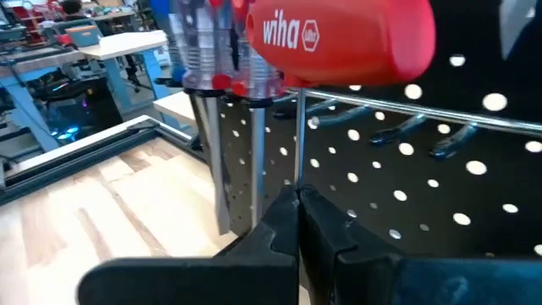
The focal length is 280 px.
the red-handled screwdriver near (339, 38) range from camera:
6.9 cm
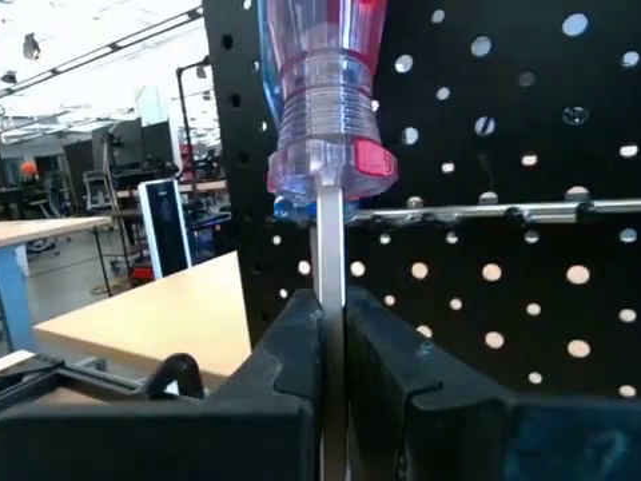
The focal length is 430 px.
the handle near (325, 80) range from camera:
9.5 cm
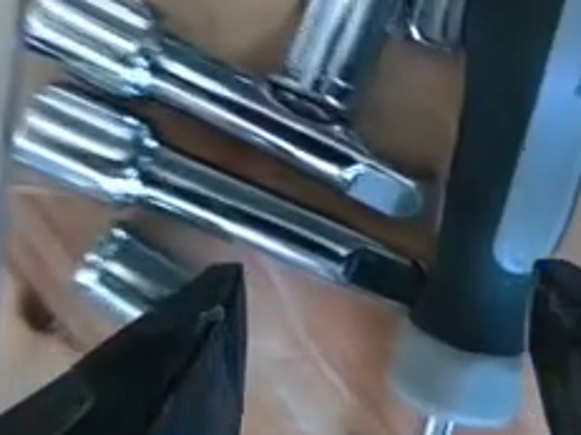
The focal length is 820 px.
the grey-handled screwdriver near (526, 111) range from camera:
11.7 cm
